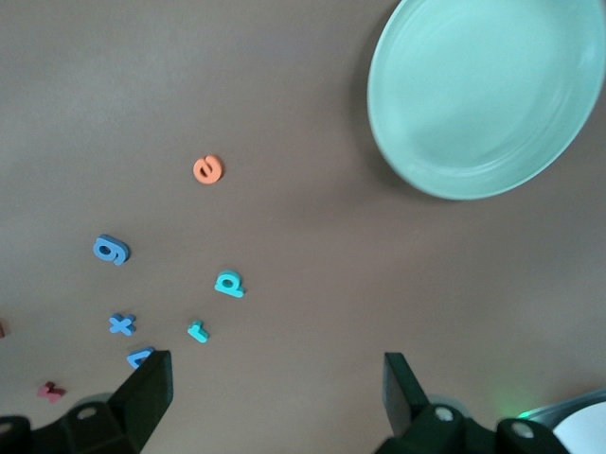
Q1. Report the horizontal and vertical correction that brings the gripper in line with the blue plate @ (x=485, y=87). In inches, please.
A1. 6.8 inches to the right, 6.5 inches up

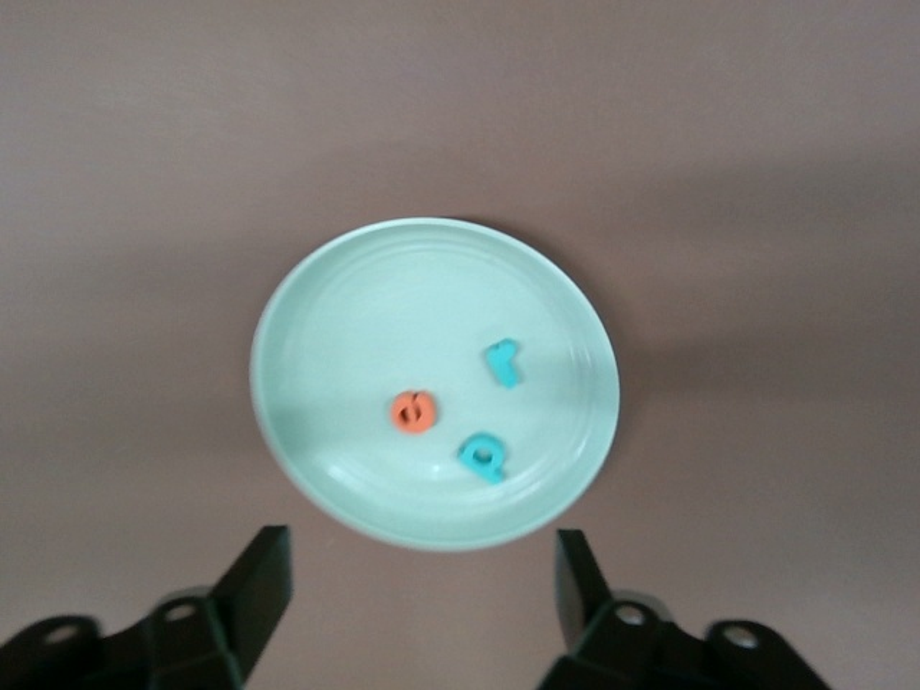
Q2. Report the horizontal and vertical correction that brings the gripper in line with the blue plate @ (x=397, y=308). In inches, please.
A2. 0.9 inches to the left, 2.5 inches up

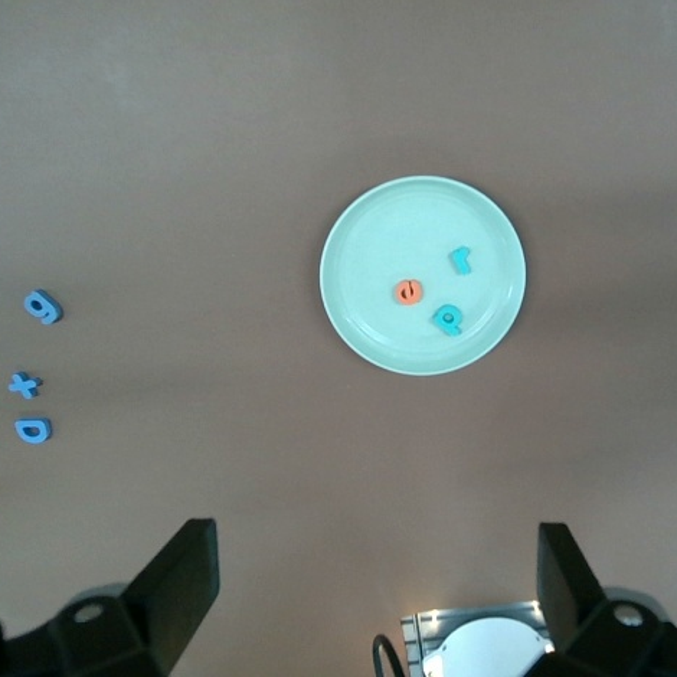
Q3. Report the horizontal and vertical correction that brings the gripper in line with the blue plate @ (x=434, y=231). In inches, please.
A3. 1.1 inches to the right, 4.5 inches up

